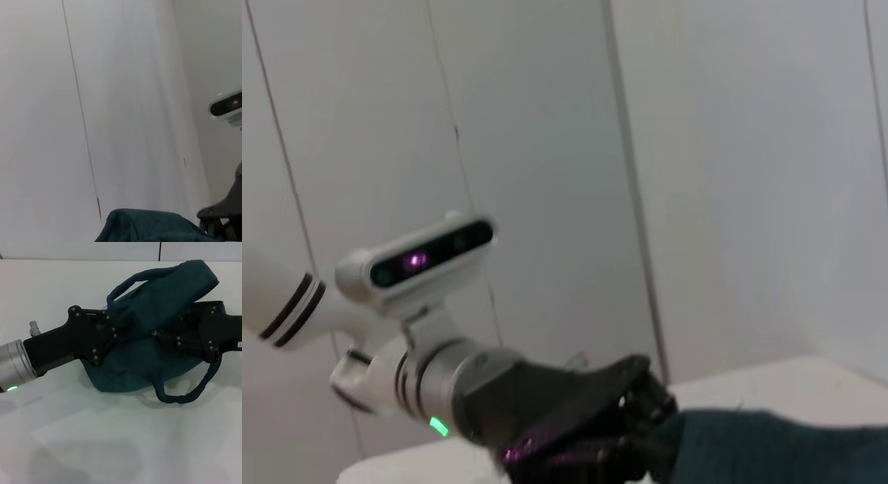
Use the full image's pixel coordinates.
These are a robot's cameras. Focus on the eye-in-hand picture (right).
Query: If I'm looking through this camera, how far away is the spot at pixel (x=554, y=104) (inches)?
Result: 44 inches.
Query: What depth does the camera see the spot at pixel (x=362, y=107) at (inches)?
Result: 43 inches.
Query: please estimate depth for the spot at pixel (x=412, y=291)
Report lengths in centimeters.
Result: 32 centimeters.
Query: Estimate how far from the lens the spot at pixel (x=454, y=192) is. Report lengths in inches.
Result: 45 inches.
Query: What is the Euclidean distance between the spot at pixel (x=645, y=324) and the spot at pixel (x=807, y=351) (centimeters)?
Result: 52 centimeters.
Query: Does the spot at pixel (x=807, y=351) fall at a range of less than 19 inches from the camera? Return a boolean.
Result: False
